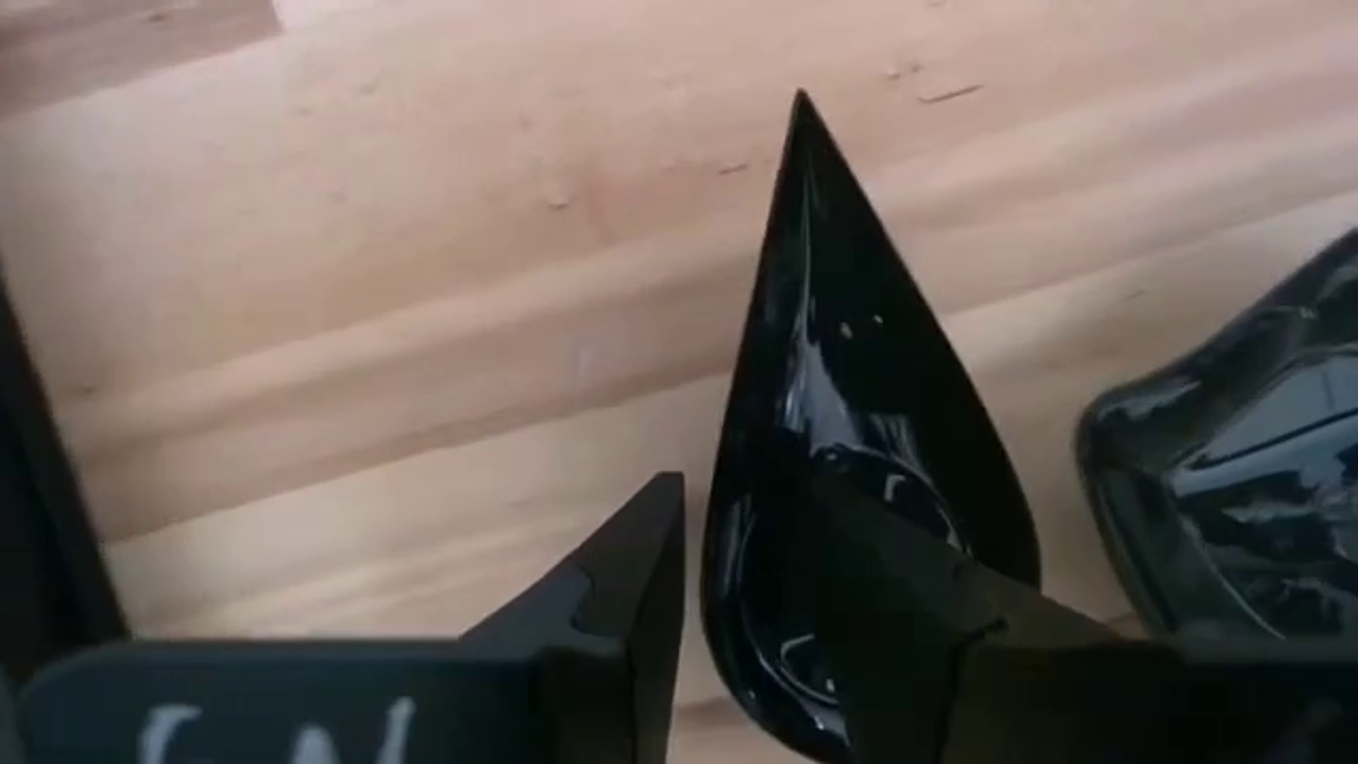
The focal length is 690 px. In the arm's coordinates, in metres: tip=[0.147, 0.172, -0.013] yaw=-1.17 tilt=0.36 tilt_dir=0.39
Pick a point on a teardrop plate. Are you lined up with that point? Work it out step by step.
Teardrop plate: pixel (851, 444)
Going straight down, the gripper lands at: (748, 509)
Gap right in the image ≈ 0.013 m
Gap up in the image ≈ 0.012 m
Image right, in the arm's axes = (cos(yaw), sin(yaw)) = (cos(-1.17), sin(-1.17)) = (0.390, -0.921)
Image up, in the arm's axes = (-sin(yaw), cos(yaw)) = (0.921, 0.390)
Move = gap right × image right + gap up × image up = 0.013 × (0.390, -0.921) + 0.012 × (0.921, 0.390) = (0.016, -0.007) m
Goal = tip + move = (0.147, 0.172) + (0.016, -0.007) = (0.163, 0.165) m
Distance to move = √(0.016² + (-0.007)²) = 0.017 m
Lined up (within 0.02 m)? 0.017 < 0.02, so yes
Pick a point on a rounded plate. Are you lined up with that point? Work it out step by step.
Rounded plate: pixel (1244, 478)
Going straight down, the gripper lands at: (748, 509)
Gap right in the image ≈ 0.061 m
Gap up in the image ≈ 0.008 m
Image right, in the arm's axes = (cos(yaw), sin(yaw)) = (cos(-1.17), sin(-1.17)) = (0.390, -0.921)
Image up, in the arm's axes = (-sin(yaw), cos(yaw)) = (0.921, 0.390)
Move = gap right × image right + gap up × image up = 0.061 × (0.390, -0.921) + 0.008 × (0.921, 0.390) = (0.031, -0.053) m
Goal = tip + move = (0.147, 0.172) + (0.031, -0.053) = (0.178, 0.119) m
Distance to move = √(0.031² + (-0.053)²) = 0.061 m
Lined up (within 0.02 m)? 0.061 ≥ 0.02, so no
